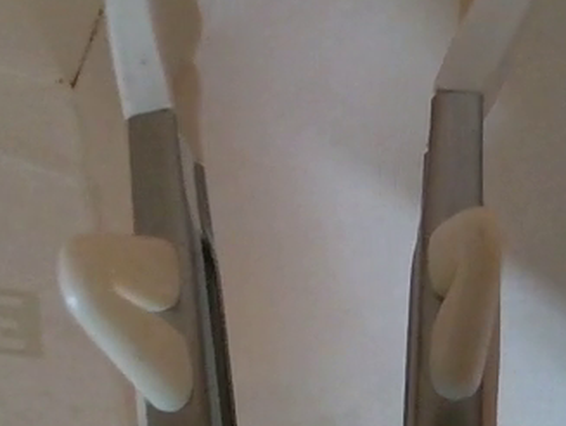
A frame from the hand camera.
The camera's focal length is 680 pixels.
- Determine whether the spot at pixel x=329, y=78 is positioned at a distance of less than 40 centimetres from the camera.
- yes
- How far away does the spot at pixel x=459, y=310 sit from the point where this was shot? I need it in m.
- 0.074 metres
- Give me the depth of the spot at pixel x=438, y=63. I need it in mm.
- 158 millimetres
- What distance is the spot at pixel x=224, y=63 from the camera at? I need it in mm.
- 214 millimetres
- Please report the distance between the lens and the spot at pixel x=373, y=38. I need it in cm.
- 17.2 centimetres
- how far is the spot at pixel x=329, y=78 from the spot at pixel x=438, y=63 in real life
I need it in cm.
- 3.4 centimetres
